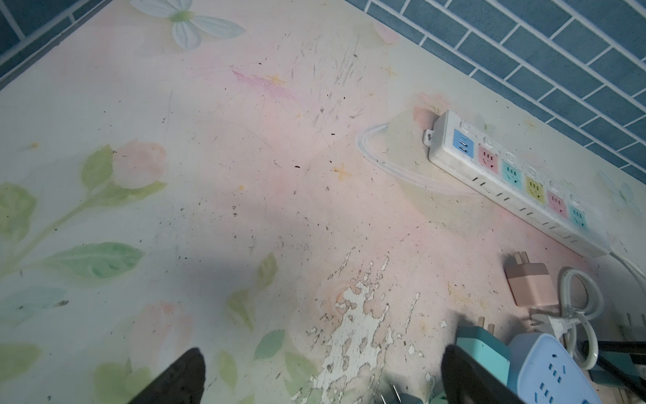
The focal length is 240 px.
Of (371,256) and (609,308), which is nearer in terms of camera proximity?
(371,256)

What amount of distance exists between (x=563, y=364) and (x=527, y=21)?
19.25 inches

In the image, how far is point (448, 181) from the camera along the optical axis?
0.33 meters

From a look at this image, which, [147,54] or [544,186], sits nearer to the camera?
[147,54]

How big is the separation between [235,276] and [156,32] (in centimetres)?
26.7

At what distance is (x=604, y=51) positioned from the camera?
0.44 metres

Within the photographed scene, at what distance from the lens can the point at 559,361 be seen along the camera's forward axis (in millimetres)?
238

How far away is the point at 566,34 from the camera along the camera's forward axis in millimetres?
431

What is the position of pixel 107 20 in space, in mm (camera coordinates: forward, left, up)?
(259, 223, 176)

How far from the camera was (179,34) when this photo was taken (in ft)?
0.93

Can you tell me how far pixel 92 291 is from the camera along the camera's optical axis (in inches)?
6.46

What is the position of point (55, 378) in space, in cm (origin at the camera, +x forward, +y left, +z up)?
(14.0, 16.0, -9.8)

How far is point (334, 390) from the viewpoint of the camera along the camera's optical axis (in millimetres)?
187

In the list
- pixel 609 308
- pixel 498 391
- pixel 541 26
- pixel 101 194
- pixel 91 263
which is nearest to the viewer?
pixel 498 391

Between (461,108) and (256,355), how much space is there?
457 millimetres

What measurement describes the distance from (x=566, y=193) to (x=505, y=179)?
12.8cm

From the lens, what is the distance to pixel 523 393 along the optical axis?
21.0cm

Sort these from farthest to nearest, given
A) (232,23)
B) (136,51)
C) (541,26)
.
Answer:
(541,26), (232,23), (136,51)

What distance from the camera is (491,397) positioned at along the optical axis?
6.4 centimetres

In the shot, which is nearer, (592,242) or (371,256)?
(371,256)

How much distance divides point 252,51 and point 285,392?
0.34 meters

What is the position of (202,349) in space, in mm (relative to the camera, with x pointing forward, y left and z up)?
(170, 85, -98)

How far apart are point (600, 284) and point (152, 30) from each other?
673mm
